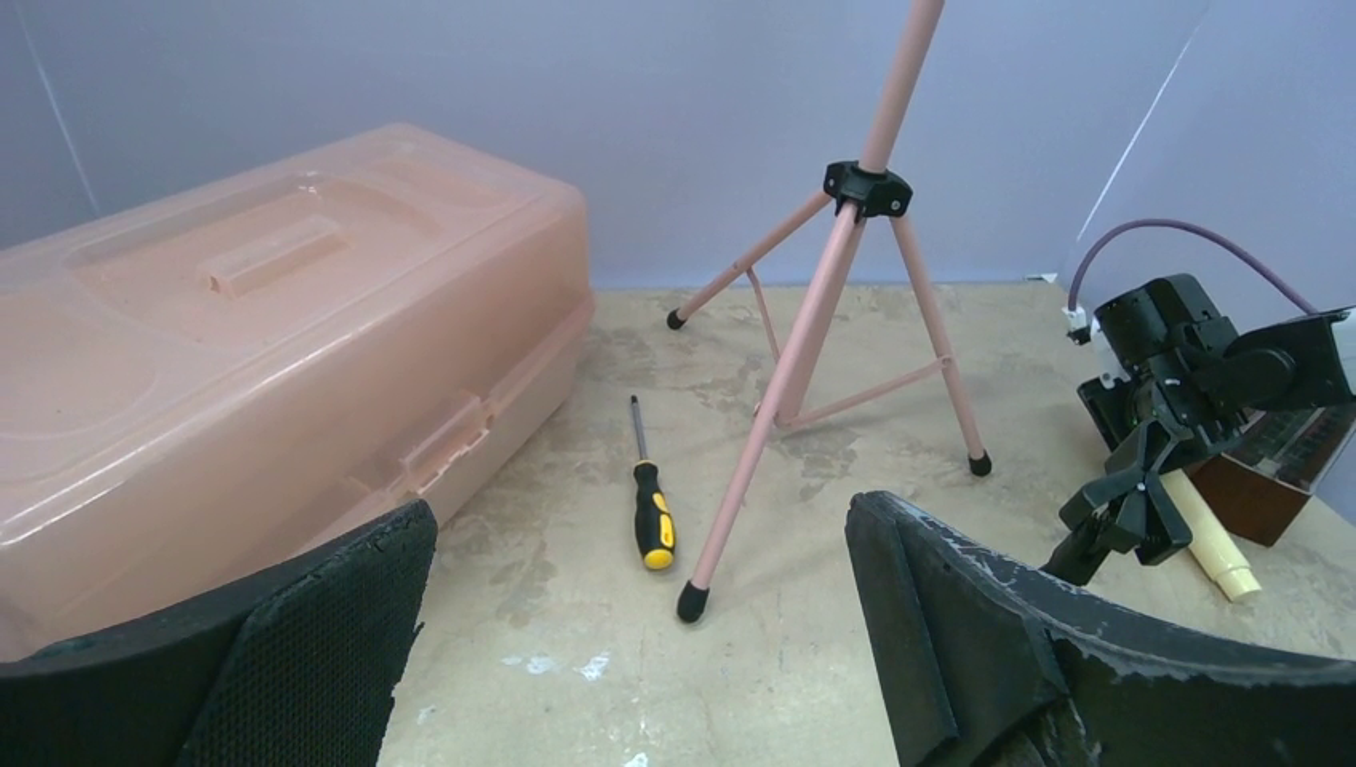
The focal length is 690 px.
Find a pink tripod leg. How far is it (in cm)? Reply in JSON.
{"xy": [821, 299], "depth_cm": 46.7}
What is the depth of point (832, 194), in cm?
49.3
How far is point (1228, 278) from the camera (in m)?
0.824
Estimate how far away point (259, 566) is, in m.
0.342
